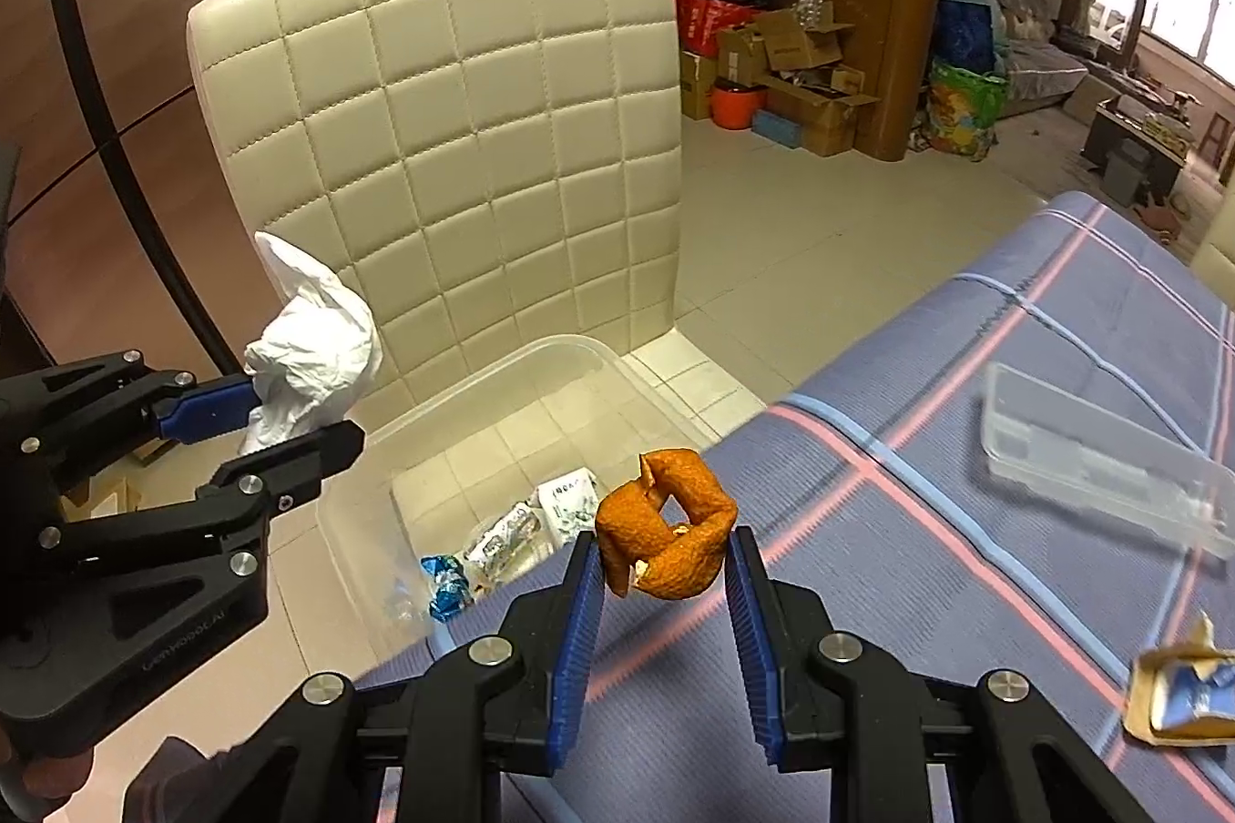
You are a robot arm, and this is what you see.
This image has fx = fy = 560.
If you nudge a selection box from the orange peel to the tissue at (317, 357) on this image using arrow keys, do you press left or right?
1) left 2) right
1
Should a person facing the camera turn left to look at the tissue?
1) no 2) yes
1
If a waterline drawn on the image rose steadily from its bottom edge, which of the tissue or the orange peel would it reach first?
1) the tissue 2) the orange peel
2
